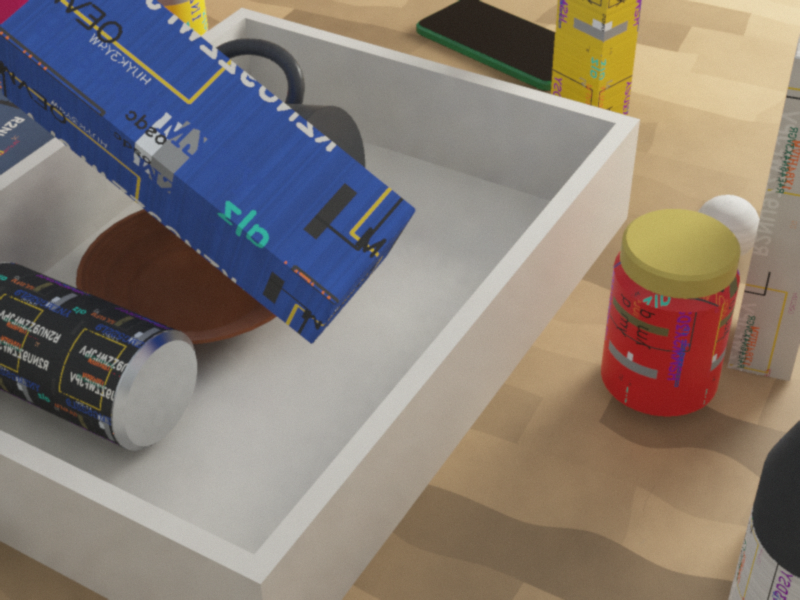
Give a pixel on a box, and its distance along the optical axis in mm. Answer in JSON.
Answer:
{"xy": [204, 151], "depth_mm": 603}

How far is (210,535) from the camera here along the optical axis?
52.4cm

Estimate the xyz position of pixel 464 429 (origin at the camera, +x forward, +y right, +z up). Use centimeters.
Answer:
(66.5, 3.4, -6.9)

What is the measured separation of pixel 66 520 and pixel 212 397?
14.0 cm

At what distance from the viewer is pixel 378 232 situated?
0.611 meters

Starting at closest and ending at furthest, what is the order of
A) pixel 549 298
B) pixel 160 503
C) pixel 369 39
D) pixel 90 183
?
pixel 160 503, pixel 549 298, pixel 90 183, pixel 369 39

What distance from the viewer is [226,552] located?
0.517 meters

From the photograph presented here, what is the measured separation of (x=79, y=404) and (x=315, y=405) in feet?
0.417

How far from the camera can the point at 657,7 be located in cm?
103.6

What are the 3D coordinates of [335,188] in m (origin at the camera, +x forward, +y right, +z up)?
(0.614, -0.032, 0.055)

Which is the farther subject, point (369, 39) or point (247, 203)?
point (369, 39)

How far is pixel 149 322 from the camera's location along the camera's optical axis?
25.34 inches

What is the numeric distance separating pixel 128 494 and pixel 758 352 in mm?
353

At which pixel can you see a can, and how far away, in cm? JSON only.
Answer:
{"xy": [92, 359], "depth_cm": 62.4}

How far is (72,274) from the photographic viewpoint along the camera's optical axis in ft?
2.534

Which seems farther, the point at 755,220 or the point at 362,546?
the point at 755,220

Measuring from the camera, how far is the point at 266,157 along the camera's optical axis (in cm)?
61.0

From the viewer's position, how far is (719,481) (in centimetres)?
64.1

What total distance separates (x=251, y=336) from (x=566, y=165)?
0.233 m
